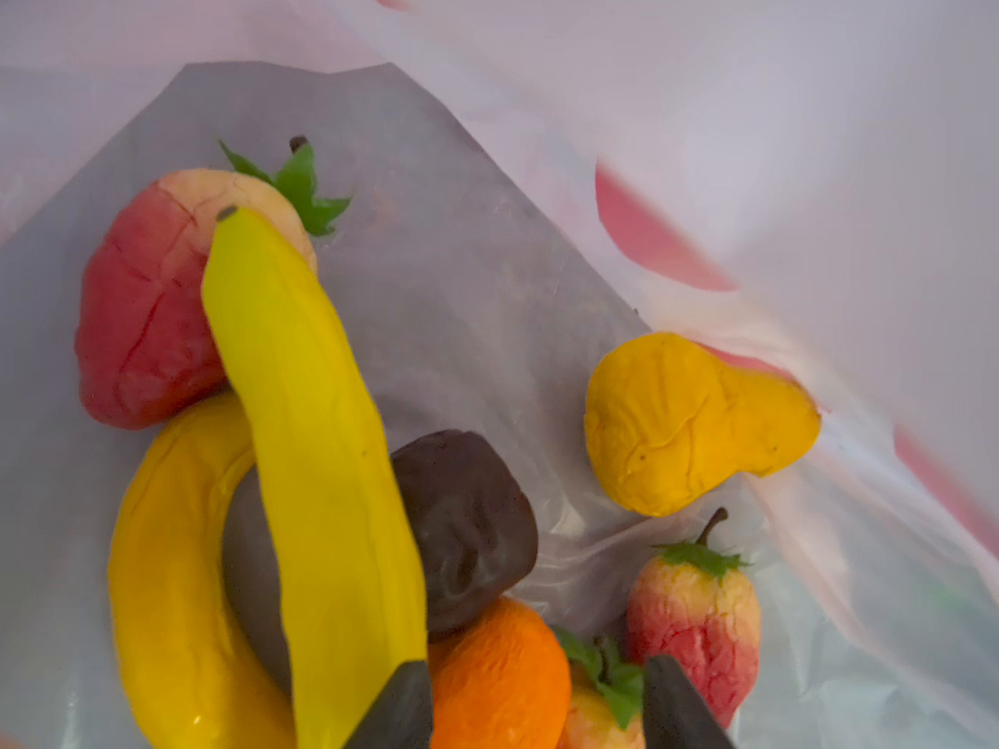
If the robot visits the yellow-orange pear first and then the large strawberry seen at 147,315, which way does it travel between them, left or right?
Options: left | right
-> left
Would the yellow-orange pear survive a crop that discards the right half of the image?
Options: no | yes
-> no
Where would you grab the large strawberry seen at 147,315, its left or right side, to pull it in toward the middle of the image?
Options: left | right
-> right
